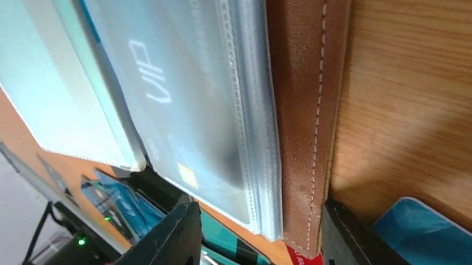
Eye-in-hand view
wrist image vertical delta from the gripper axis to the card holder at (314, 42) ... Up by 6 cm
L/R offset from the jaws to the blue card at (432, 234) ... Right by 4 cm
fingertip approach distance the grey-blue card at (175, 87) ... 1 cm
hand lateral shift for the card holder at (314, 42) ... Right by 1 cm
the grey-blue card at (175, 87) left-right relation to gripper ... Left
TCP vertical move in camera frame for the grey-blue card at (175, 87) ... Up
